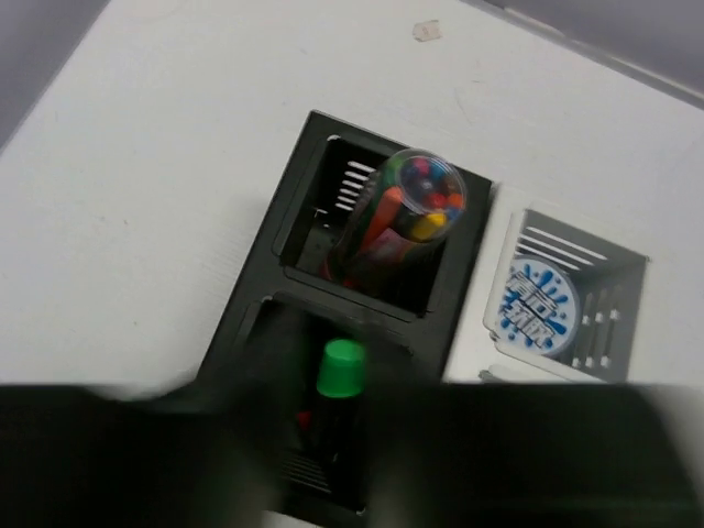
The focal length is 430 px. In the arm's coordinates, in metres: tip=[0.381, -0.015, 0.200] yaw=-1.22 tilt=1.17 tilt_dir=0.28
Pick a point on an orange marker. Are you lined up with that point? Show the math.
Orange marker: pixel (392, 198)
Where the gripper would land if it went straight down: (298, 357)
Offset right in the picture ≈ 0.031 m
Offset up in the picture ≈ 0.060 m
Picture right, in the arm's axes = (cos(yaw), sin(yaw)) = (cos(-1.22), sin(-1.22)) = (0.344, -0.939)
Picture up, in the arm's axes = (-sin(yaw), cos(yaw)) = (0.939, 0.344)
Move = offset right × picture right + offset up × picture up = 0.031 × (0.344, -0.939) + 0.060 × (0.939, 0.344) = (0.067, -0.008) m
New position = tip + move = (0.381, -0.015) + (0.067, -0.008) = (0.448, -0.023) m
Length of the move = √(0.067² + (-0.008)²) = 0.067 m
Lined up (within 0.02 m)? 0.067 ≥ 0.02, so no
